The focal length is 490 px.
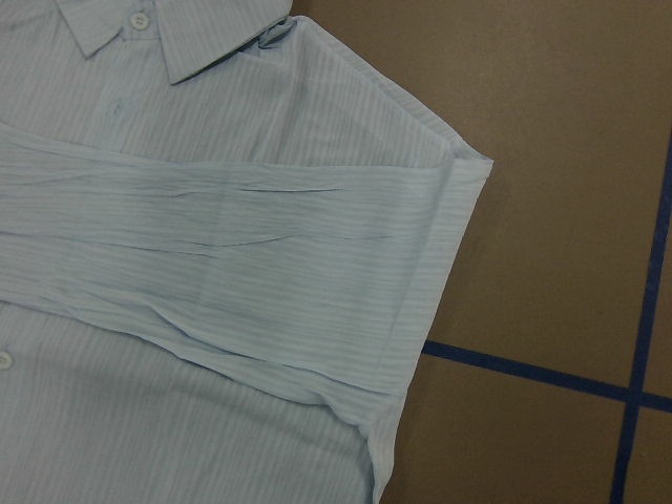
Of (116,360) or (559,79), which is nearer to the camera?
(116,360)

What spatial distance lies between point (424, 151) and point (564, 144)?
105 mm

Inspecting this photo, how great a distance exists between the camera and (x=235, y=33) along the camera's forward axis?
0.355 m

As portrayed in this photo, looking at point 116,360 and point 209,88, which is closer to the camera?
point 116,360

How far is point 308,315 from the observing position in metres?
0.334

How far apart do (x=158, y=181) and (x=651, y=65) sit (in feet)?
1.248

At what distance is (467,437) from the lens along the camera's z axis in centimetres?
33.0

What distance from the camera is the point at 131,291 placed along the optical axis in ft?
1.086

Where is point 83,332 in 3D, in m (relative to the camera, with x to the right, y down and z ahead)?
(-0.170, 0.055, 0.325)

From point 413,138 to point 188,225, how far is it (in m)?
0.173

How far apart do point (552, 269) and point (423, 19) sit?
0.210 meters

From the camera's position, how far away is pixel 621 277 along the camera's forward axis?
34.8cm

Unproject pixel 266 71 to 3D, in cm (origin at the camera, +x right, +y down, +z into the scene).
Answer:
(-5.2, -13.1, 35.5)

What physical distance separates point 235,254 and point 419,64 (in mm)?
196

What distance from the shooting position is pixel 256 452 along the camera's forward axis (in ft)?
1.057

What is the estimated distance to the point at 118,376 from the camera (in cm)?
32.3

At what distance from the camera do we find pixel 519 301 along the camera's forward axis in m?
0.344

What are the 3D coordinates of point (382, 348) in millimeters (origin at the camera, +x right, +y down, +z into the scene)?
(31, 66, 330)

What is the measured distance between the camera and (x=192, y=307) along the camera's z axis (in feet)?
1.089

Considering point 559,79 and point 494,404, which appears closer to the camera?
point 494,404

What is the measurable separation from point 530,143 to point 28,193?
1.184 feet
